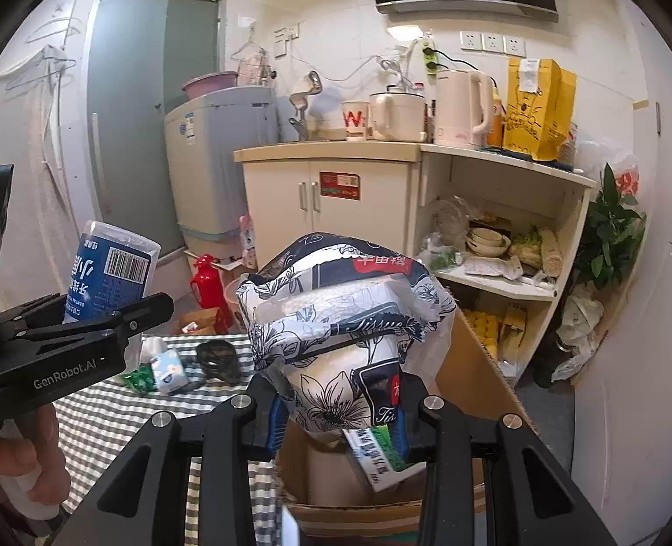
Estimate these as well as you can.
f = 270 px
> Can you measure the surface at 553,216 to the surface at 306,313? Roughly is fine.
approx. 1.09 m
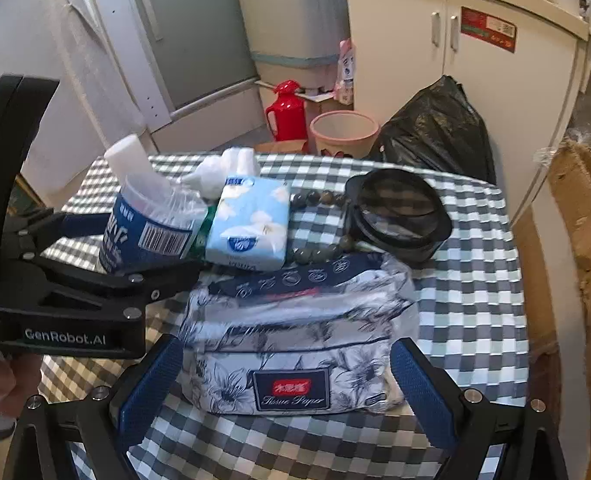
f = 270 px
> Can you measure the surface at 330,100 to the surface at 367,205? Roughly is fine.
approx. 0.94 m
